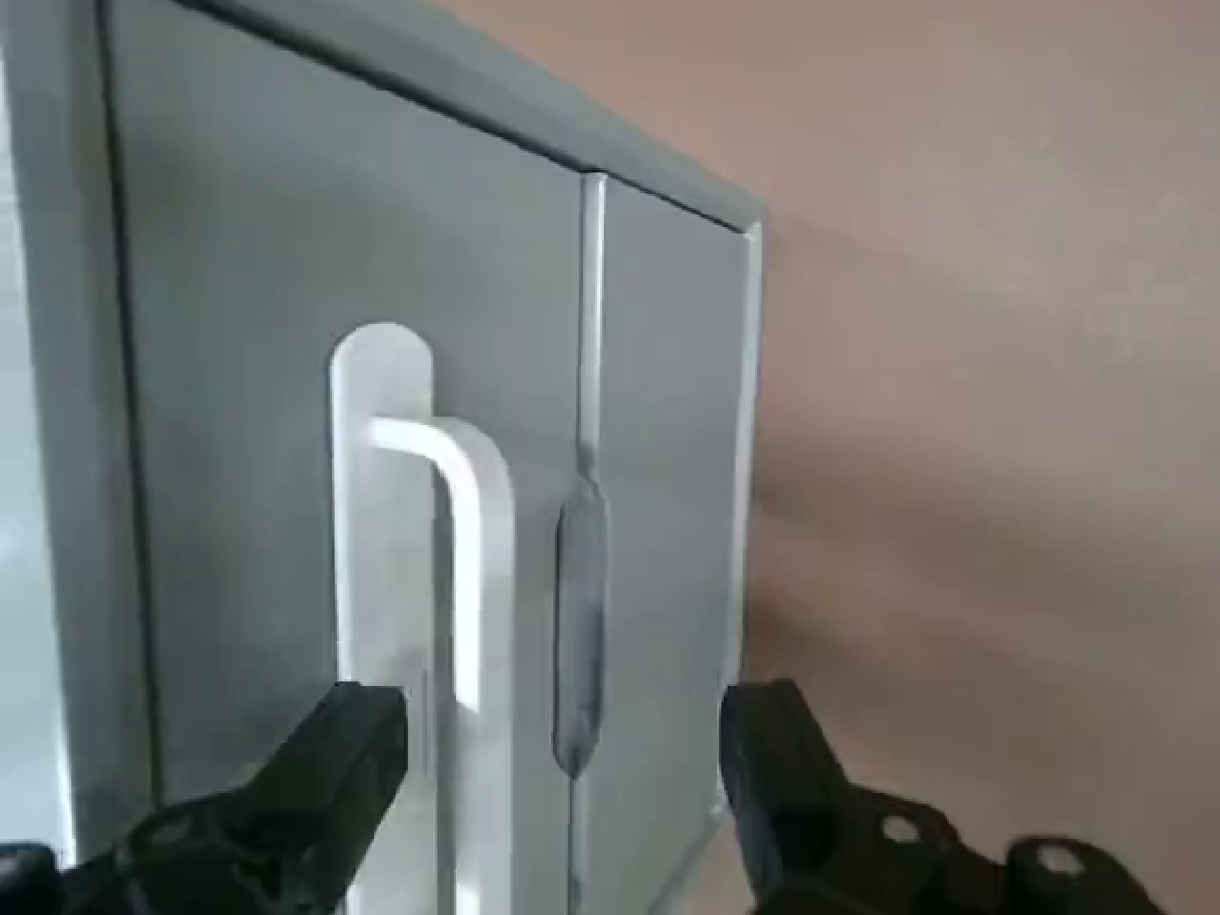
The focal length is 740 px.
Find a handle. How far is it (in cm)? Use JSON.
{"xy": [450, 824], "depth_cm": 18.3}
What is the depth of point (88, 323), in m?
0.11
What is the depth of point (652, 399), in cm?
29.4
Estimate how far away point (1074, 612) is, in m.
0.33
